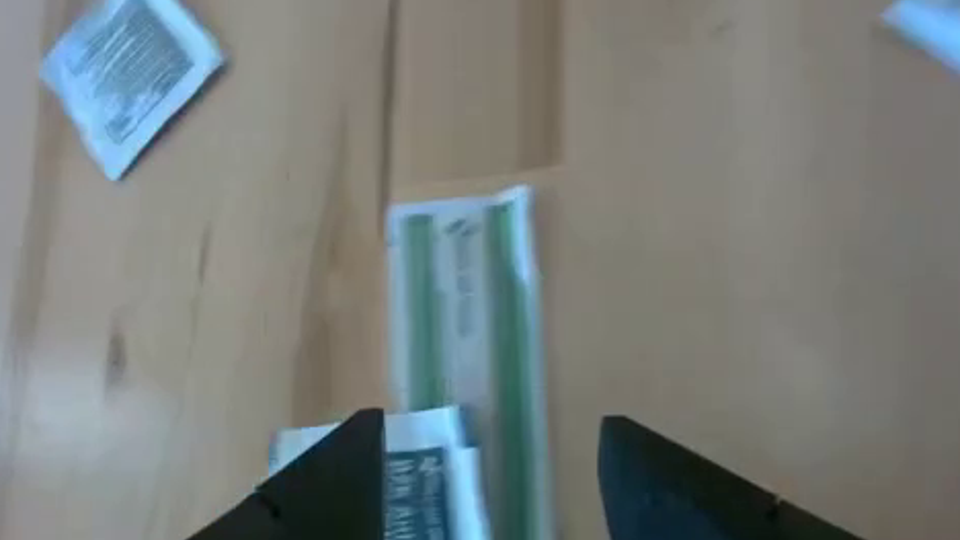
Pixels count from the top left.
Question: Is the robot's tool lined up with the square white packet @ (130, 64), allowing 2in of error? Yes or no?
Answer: no

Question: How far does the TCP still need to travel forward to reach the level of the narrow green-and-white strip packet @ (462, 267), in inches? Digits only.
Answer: 2.1

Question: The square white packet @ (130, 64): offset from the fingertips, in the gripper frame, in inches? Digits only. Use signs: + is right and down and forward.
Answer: (-4.2, -2.4, 4.9)

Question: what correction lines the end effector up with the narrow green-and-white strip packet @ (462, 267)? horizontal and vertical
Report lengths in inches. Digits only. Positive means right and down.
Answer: (-0.2, -0.6)

